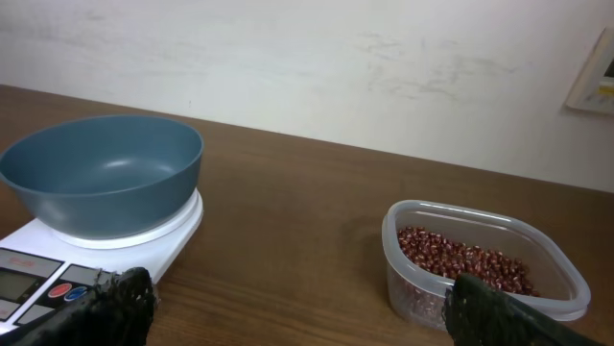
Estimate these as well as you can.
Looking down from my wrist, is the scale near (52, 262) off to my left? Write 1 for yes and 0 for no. 1
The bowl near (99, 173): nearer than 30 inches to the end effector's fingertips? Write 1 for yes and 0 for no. 1
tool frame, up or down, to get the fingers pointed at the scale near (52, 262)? down
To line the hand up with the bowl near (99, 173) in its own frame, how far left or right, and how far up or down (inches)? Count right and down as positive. (-9.4, 3.1)
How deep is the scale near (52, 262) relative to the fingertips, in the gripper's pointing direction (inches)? 5.6
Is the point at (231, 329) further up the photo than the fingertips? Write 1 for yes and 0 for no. 0
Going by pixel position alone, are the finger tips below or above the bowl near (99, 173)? below
